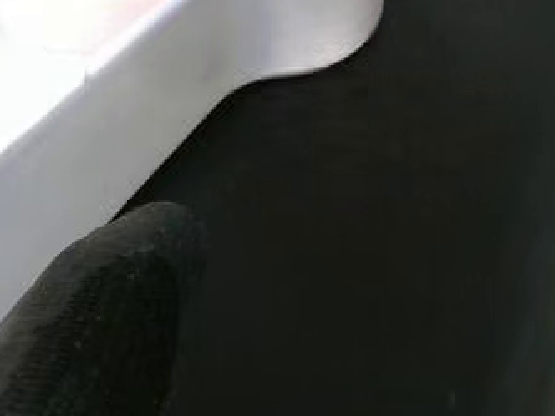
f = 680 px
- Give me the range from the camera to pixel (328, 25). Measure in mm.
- 217 millimeters or so.
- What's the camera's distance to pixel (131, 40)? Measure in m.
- I'd estimate 0.162 meters.
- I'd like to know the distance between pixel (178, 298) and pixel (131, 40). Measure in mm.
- It's about 89 millimeters.
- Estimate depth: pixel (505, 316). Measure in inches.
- 7.1 inches or so.
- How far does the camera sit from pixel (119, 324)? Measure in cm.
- 7.5 centimeters or so.
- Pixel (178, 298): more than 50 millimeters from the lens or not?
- yep
